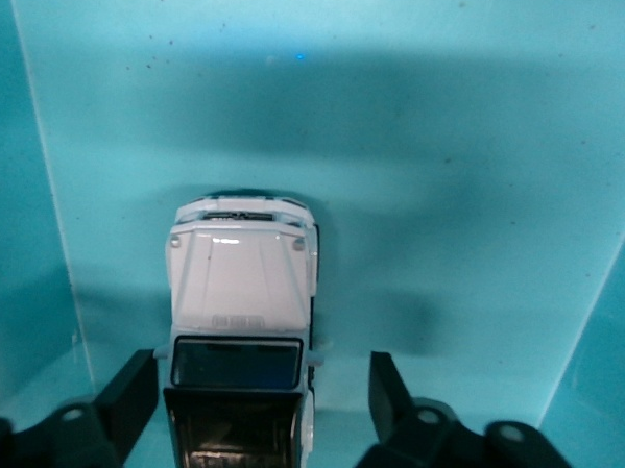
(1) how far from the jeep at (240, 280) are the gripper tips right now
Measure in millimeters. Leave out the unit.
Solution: 56
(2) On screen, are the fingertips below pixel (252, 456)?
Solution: no
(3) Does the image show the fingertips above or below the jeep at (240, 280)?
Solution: below
